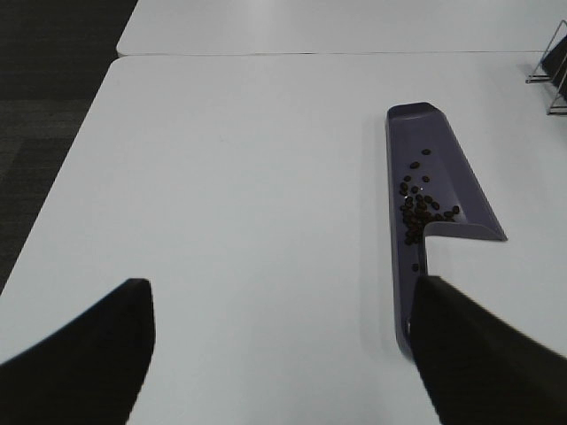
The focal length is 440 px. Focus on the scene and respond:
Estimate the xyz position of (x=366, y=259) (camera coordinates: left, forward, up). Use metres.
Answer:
(-0.083, 0.430, -0.066)

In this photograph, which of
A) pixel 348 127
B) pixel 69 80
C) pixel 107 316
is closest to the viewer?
pixel 107 316

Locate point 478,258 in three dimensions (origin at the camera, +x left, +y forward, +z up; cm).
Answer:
(-19.2, 43.0, -6.4)

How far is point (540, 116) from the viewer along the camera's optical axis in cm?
56.5

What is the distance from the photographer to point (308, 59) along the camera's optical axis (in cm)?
65.1

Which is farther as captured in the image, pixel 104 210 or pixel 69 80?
pixel 69 80

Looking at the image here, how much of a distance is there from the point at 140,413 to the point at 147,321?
0.277 metres

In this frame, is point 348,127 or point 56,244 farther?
point 348,127

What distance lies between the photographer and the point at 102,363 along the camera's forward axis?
89mm

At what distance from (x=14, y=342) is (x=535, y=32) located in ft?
2.623

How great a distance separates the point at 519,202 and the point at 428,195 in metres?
0.099

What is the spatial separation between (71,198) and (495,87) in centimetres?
55.8

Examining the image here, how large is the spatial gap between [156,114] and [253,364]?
34.9 cm

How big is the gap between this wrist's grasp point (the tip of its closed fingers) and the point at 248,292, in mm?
296

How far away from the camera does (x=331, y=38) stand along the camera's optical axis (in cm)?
68.7

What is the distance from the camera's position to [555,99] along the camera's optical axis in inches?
22.21

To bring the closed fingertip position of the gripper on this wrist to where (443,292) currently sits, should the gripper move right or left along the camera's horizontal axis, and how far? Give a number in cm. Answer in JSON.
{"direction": "right", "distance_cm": 3.9}

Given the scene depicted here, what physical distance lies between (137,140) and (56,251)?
0.549 feet

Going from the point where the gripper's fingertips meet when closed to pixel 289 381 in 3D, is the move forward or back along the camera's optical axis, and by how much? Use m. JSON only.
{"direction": "forward", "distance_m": 0.236}

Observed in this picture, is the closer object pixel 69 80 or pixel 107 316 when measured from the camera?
pixel 107 316

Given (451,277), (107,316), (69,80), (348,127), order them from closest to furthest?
(107,316) → (451,277) → (348,127) → (69,80)

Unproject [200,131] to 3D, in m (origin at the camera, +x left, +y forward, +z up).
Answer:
(0.102, 0.551, 0.078)

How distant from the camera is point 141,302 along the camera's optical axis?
0.109 m

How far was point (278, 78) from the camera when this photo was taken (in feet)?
2.041

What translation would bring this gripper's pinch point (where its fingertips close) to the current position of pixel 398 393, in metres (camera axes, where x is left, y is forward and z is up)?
(-0.092, 0.230, -0.128)

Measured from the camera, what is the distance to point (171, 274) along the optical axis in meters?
0.421

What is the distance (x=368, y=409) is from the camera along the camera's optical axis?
1.125 ft
